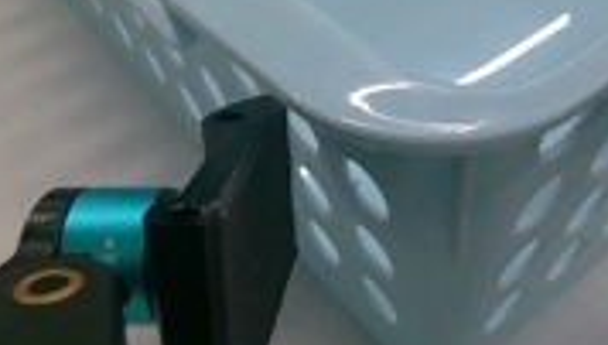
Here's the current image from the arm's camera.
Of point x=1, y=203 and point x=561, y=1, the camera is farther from point x=561, y=1.
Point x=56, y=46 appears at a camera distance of 0.208 meters.
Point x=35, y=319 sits 0.068 meters from the camera.
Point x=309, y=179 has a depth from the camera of 0.104 meters.
